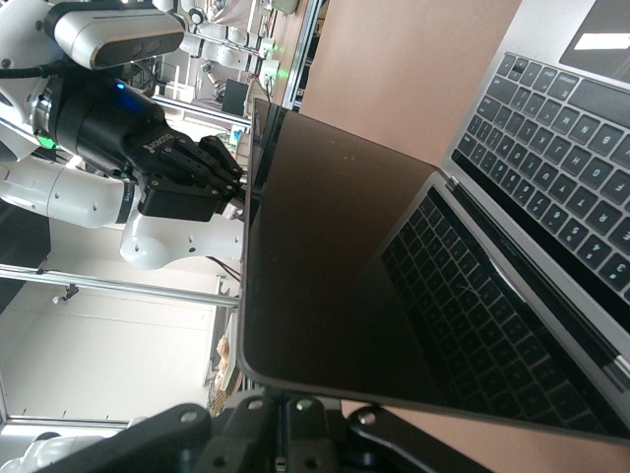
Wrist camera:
Input: What depth does the camera see the spot at pixel (267, 238) at (cm)?
Output: Roughly 18.8 cm.
Input: Measured from the camera, is the spot at pixel (569, 257) farther than the spot at pixel (484, 218)? True or false?
Output: False.
Input: how far is the spot at pixel (509, 156) from the spot at pixel (423, 232) in real life
I need it in cm.
Output: Roughly 11.2 cm.
Input: Which object lies further away from the lens, the spot at pixel (498, 385) or the spot at pixel (423, 232)?
Output: The spot at pixel (423, 232).
Input: Estimate how far the spot at pixel (484, 218) lies from the spot at pixel (267, 328) in the physical scene. I need it in cm.
Output: Roughly 24.5 cm.
Input: Depth reading at the spot at pixel (267, 328) (cm)?
Output: Roughly 14.3 cm.
Input: Range to the spot at pixel (509, 156) (cm)?
Output: Roughly 31.0 cm.
Input: Give the 3D distance separating the spot at pixel (498, 385) and the spot at pixel (569, 257). I need it in cm.
Output: Roughly 11.6 cm.
